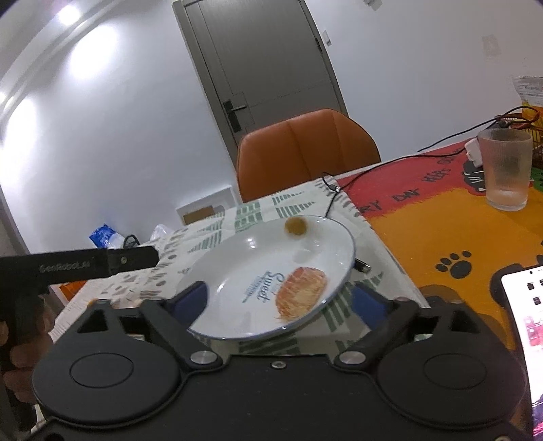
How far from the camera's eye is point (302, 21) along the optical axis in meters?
1.337

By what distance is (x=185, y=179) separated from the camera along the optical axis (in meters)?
1.712

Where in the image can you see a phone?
[524, 305]

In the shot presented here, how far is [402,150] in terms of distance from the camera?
3.566 ft

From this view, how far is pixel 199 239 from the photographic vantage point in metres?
0.486

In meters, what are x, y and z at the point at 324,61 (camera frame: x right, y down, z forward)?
(0.314, -1.114, 1.461)

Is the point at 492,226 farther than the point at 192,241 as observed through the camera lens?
No

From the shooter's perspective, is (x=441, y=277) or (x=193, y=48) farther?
(x=193, y=48)

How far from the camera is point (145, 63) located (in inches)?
53.24

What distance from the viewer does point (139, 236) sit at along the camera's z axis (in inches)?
72.52

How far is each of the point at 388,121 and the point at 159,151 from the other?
1.494 meters

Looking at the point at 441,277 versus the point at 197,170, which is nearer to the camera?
the point at 441,277

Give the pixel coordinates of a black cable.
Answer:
(331,200)

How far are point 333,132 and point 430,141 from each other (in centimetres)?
41.4

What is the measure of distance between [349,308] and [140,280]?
14.64 inches

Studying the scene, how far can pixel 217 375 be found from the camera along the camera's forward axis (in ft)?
0.165

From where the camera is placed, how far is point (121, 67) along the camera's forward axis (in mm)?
1333

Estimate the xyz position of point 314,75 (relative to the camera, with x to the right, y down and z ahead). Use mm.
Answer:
(237, -1011, 1498)

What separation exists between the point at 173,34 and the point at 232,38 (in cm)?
44.3
